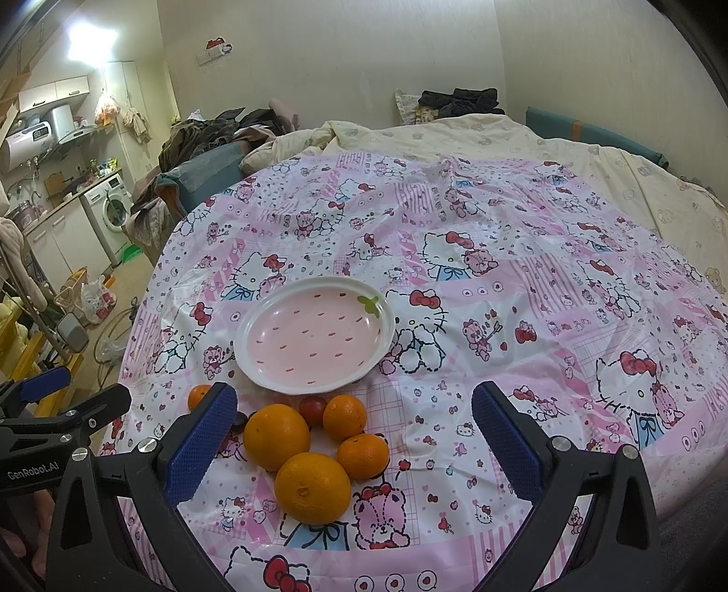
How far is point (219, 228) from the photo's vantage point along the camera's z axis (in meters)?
0.558

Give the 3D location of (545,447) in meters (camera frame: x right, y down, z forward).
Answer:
(0.053, 0.043, 0.062)

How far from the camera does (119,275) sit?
175.2 centimetres

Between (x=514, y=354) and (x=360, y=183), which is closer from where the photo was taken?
(x=514, y=354)

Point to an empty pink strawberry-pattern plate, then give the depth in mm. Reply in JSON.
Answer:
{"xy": [315, 336], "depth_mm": 361}

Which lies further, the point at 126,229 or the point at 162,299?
the point at 126,229

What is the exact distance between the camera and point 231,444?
242mm

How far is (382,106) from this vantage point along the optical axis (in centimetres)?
139.4

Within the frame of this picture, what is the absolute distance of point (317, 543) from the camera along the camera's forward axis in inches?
6.22

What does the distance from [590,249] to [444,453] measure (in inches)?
17.11

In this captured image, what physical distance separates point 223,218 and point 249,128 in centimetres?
53.5

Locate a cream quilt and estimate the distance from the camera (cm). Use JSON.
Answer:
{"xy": [505, 135], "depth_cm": 98.1}

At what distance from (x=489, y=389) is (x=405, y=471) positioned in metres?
0.158

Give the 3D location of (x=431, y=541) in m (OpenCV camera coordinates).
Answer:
(0.052, 0.182, 0.150)

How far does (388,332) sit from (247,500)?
234 mm

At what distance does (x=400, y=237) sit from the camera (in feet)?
1.680

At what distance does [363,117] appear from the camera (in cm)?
142.6

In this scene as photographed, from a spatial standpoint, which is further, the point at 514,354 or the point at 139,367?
the point at 139,367

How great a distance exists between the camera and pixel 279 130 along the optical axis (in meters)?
1.185
